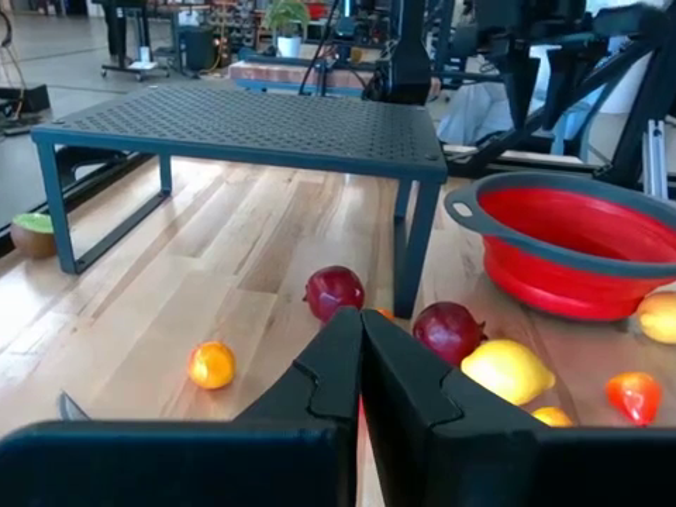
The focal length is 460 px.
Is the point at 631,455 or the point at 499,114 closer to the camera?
the point at 631,455

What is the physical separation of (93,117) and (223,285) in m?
0.18

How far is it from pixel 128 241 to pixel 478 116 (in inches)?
78.36

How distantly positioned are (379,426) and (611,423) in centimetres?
30.1

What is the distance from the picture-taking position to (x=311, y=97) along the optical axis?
0.52 m

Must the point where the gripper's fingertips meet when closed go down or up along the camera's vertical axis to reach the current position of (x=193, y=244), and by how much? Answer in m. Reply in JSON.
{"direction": "up", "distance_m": 0.030}

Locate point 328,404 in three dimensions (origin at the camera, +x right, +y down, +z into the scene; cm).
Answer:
(-0.1, 2.1, 6.3)

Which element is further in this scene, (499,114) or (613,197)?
(499,114)

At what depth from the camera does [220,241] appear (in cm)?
49.4

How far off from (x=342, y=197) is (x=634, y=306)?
1.178 feet

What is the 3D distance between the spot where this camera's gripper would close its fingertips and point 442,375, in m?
0.04

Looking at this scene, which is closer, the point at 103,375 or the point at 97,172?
the point at 103,375

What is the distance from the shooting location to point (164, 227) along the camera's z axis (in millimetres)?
514

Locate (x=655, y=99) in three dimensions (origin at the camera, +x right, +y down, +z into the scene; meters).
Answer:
(0.443, -0.215, 0.652)

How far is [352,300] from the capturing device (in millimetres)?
365

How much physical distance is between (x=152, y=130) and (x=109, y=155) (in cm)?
31.3

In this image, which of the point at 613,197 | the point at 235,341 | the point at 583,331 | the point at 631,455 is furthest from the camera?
the point at 613,197

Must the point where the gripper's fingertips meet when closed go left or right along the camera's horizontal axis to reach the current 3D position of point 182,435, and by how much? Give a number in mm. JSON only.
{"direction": "left", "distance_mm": 17}

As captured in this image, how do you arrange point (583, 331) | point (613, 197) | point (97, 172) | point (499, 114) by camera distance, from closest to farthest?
point (583, 331) < point (613, 197) < point (97, 172) < point (499, 114)

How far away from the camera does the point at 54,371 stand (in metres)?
0.31

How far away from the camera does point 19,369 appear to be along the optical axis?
1.011ft

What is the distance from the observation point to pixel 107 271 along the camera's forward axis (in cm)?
42.5

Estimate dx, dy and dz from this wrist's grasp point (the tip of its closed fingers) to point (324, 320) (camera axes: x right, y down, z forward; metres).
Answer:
(-0.017, 0.035, 0.266)

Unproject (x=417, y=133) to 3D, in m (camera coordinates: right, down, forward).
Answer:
(0.071, -0.108, 0.413)

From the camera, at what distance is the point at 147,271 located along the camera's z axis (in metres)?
0.43

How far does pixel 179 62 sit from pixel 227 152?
14.884 ft

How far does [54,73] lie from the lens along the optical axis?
13.573ft
